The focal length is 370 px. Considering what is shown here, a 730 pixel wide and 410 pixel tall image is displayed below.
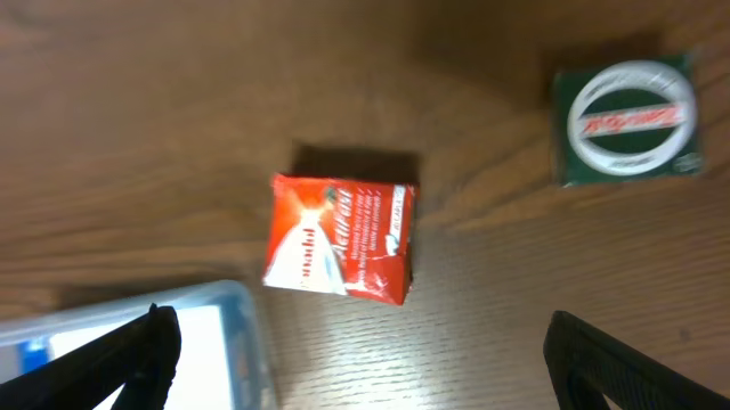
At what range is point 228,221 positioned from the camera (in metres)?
0.267

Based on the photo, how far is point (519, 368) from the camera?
231mm

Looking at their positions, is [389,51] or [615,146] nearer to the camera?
[615,146]

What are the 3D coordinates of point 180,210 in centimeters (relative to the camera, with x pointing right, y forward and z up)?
(-13.5, 27.5, -0.5)

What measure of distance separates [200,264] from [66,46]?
0.663ft

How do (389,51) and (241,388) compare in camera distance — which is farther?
(241,388)

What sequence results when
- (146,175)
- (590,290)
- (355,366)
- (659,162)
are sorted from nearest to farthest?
(659,162) < (590,290) < (355,366) < (146,175)

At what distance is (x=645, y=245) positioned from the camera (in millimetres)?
213

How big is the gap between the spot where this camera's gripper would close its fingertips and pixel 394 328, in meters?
0.161

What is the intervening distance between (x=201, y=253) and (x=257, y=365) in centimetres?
9.2

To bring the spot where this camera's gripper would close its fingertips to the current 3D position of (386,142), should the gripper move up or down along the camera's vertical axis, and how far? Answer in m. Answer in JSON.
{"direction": "up", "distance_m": 0.074}

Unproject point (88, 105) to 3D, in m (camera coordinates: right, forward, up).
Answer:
(-0.213, 0.286, 0.077)

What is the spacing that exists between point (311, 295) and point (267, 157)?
0.101 meters

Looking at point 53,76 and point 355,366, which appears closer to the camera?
point 355,366

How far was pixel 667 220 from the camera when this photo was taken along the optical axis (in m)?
0.210

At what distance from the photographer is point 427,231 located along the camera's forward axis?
238 mm

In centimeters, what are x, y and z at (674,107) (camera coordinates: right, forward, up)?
(15.6, 18.3, 4.8)

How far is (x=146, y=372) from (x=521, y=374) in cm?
22.2

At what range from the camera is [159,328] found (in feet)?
0.283

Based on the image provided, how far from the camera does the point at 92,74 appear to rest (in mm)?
283

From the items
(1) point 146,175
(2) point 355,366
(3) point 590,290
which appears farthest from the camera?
(1) point 146,175

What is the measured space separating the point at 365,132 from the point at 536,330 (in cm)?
16.5

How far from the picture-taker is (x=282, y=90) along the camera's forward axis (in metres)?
0.253

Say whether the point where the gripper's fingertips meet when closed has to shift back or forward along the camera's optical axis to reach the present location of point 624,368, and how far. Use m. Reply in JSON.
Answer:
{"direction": "back", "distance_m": 0.027}

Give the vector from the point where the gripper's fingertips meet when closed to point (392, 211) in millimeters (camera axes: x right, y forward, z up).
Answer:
(18, 113, 30)

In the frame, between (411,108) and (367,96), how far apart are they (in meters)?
0.030

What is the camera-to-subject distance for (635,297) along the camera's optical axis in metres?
0.215
